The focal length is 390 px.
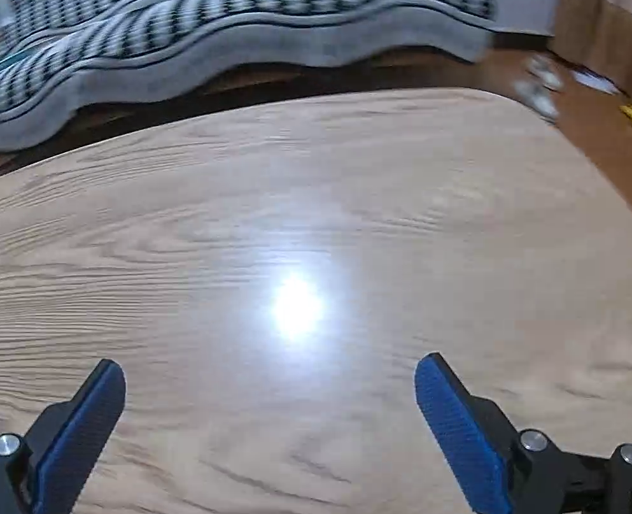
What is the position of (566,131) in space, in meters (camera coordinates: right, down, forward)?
(0.913, -0.443, 1.147)

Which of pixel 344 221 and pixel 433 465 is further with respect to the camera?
pixel 344 221

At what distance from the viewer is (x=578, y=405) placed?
0.194 meters

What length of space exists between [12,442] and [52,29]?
1.560 meters

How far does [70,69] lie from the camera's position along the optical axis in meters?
0.741

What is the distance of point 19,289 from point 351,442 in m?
0.321

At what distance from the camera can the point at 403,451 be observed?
0.193 meters

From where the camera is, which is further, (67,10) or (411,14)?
(67,10)

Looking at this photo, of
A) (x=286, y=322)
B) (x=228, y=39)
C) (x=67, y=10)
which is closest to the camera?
(x=286, y=322)

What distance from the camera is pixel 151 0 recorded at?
3.327 ft

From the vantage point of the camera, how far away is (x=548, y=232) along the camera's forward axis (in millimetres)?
285

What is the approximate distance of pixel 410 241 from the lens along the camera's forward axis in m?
0.290

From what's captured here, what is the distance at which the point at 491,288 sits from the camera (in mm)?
257

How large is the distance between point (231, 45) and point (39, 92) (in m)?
0.515

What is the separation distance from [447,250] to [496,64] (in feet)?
5.480

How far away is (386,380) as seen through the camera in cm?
22.3

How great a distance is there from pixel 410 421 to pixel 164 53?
89.2cm

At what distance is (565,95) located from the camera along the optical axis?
1.328 meters

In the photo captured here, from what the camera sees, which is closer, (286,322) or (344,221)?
(286,322)

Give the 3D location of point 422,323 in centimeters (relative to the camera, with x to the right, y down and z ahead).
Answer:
(6.9, 4.3, 24.5)

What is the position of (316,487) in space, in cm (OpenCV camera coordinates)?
(0.3, 12.3, 18.4)

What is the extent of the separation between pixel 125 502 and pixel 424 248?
266 millimetres

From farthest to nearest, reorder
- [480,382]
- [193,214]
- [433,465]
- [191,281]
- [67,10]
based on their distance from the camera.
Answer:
[67,10] → [193,214] → [191,281] → [480,382] → [433,465]
